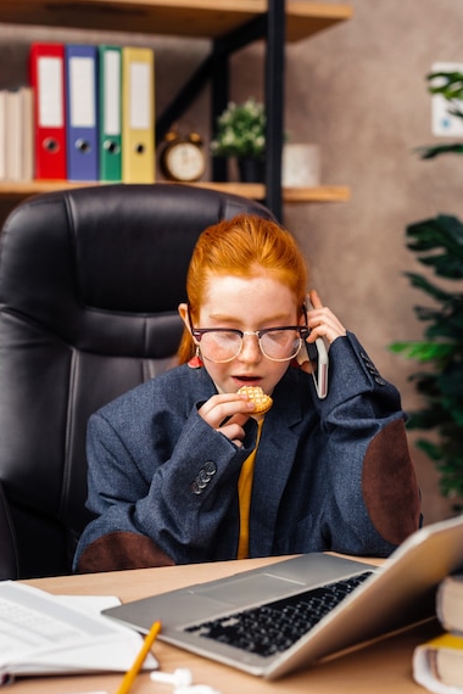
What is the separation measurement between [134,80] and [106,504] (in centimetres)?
147

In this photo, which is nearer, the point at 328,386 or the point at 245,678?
the point at 245,678

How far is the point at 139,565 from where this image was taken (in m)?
1.21

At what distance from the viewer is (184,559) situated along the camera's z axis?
1.24 m

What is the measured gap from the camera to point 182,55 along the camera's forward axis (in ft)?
9.55

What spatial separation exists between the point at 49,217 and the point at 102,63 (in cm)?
98

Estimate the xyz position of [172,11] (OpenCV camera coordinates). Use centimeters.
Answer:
(-15, -86, 255)

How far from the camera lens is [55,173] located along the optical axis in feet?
8.10

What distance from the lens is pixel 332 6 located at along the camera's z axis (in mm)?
2611

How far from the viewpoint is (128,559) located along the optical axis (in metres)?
1.21

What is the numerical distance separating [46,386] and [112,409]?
289 millimetres

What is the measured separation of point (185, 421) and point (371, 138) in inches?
77.0

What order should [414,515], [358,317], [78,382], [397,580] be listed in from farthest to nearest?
1. [358,317]
2. [78,382]
3. [414,515]
4. [397,580]

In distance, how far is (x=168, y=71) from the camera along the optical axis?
9.53 ft

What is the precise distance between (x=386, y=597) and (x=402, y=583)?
0.02 meters

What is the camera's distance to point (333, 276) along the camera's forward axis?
10.2ft

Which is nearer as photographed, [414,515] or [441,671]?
[441,671]

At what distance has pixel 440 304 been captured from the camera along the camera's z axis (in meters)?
3.19

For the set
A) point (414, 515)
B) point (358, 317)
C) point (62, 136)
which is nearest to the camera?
point (414, 515)

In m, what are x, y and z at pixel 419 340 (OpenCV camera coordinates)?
(0.60, -0.02, 3.20)

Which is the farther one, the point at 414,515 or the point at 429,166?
the point at 429,166

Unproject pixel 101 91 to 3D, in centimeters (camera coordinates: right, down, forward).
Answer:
(-32, -64, 249)

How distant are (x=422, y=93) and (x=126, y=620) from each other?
2.59m
